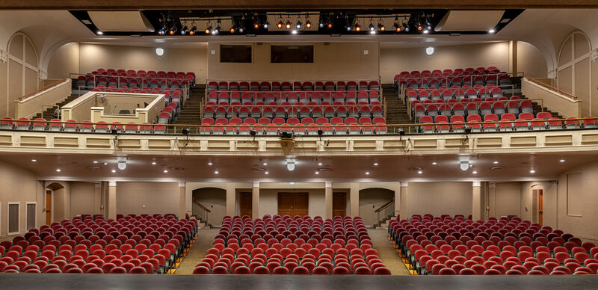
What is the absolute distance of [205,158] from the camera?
15.0 m

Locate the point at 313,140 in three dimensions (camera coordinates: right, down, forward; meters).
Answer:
(0.45, -0.13, 14.05)

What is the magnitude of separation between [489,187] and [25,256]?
66.3 ft

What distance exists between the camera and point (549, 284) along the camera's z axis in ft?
7.52

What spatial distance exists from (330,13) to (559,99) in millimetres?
9020

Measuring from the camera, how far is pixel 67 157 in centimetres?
1437

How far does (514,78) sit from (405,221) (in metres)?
10.2

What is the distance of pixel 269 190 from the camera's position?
25.0 m

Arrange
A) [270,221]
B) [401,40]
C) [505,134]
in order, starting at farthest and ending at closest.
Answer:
[401,40]
[270,221]
[505,134]

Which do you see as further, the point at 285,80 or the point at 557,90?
the point at 285,80

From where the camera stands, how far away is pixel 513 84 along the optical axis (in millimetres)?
20750

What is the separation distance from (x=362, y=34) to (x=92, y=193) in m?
15.5

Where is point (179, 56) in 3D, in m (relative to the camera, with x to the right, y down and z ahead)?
(-6.70, -4.95, 25.67)

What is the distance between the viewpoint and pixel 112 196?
20.5 metres

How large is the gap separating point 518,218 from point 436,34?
8505 millimetres

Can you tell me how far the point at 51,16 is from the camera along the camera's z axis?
56.6 ft

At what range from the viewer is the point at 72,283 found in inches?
88.9

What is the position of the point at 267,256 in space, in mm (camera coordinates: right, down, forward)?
(-766, 2693, 11078)

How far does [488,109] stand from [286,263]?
11.3 meters

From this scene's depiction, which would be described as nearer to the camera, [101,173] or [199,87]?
[101,173]

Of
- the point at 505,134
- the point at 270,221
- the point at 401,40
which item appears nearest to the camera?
the point at 505,134

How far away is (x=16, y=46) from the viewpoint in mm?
17531

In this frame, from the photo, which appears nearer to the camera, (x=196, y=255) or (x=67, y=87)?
(x=196, y=255)
